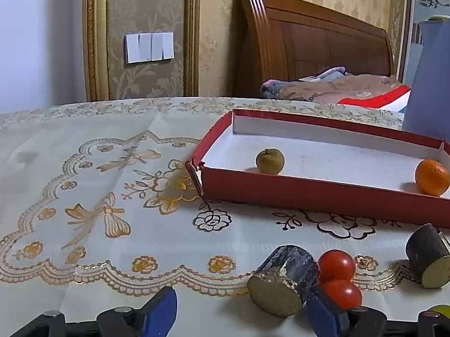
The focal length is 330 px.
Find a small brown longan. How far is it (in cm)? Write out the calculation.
Pixel: (270, 161)
Endpoints: (255, 161), (284, 161)
Apparent span = 284 - 255 = 29 px
Physical span ≈ 3.0 cm
Distance from the camera = focal length · physical span / apparent span = 330 · 3.0 / 29 = 34.1 cm
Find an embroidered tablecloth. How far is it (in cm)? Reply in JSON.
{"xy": [28, 196], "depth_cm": 28.4}
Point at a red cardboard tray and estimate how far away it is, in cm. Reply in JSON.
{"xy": [354, 198], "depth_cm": 26.9}
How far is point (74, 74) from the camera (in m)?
0.802
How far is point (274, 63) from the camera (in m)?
1.227
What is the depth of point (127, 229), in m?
0.249
